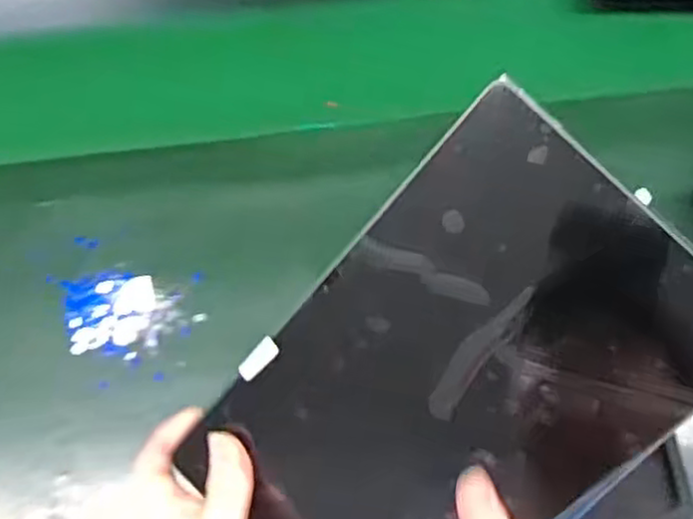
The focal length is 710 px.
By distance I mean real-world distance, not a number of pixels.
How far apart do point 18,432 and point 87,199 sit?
0.600ft

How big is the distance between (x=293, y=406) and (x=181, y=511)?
7.8cm

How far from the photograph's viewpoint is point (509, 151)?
319 millimetres

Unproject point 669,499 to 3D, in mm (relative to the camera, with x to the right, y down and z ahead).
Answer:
(213, 158, 436)

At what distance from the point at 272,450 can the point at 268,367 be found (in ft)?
0.140

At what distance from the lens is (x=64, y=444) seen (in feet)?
1.666

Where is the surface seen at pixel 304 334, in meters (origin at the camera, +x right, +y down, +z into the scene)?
(-0.019, 0.038, 0.353)

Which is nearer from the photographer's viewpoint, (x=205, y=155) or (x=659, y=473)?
(x=659, y=473)

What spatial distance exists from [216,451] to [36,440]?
0.211 m

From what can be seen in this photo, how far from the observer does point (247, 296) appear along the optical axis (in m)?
0.526

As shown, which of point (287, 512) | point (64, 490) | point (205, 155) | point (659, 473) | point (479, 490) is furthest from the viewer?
point (205, 155)

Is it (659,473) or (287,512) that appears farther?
(659,473)

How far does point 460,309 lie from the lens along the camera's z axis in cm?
32.9

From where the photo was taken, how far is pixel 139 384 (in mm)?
515

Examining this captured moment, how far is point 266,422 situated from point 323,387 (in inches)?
1.38

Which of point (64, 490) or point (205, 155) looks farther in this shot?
point (205, 155)

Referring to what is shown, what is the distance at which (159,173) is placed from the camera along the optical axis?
1.932ft

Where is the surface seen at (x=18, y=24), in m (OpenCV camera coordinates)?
(-0.296, -0.213, 0.716)

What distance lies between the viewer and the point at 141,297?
1.756ft

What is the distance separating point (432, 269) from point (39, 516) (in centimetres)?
33.8

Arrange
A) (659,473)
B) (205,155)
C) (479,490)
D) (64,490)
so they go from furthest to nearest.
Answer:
(205,155), (64,490), (659,473), (479,490)

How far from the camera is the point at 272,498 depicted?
0.358 meters

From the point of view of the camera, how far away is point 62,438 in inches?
20.03
